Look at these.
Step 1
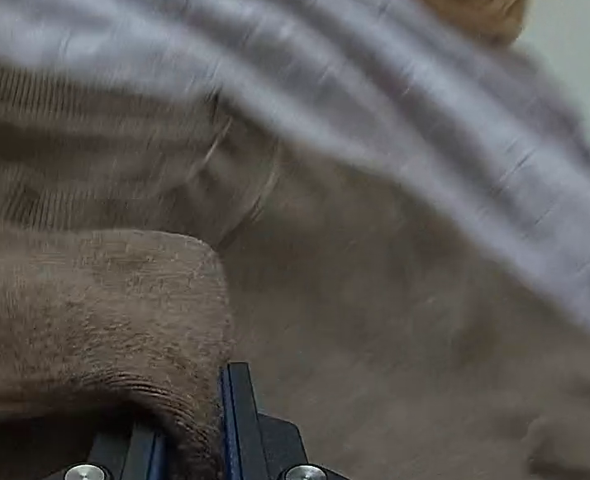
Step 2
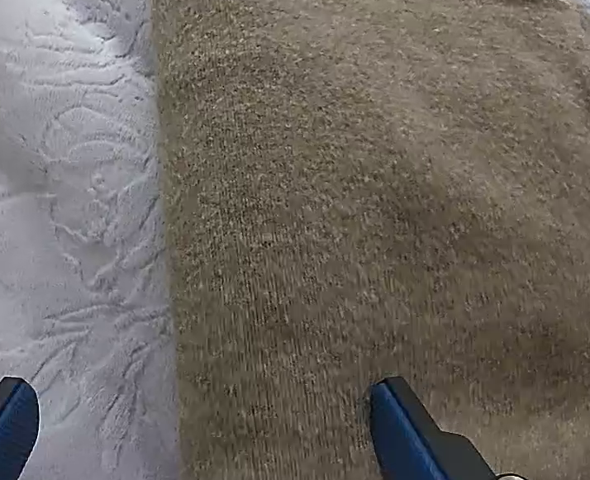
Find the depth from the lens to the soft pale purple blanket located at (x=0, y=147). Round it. 0.13 metres
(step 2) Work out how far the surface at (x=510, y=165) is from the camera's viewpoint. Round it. 0.14 metres
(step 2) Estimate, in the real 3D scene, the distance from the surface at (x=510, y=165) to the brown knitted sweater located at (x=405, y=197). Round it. 0.04 metres
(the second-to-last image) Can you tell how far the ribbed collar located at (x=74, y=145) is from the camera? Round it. 0.19 metres
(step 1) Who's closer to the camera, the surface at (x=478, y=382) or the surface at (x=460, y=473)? The surface at (x=460, y=473)
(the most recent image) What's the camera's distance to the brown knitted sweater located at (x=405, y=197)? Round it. 0.13 metres
